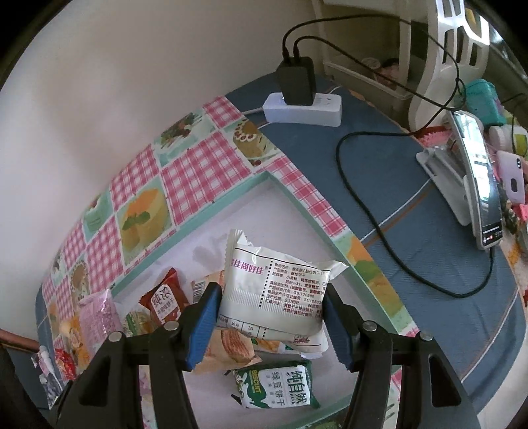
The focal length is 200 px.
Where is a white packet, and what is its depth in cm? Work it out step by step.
Position in the image: (277, 297)
Opposite edges: (224, 278), (322, 302)
Size in the image = sqrt((322 - 224)^2 + (302 - 278)^2) = 101 px
Real size: about 5.5 cm
Depth = focal length * real size / size in the image = 200 * 5.5 / 101 = 10.9 cm
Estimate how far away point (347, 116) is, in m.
0.255
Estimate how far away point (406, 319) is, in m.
0.148
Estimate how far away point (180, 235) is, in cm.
22.1
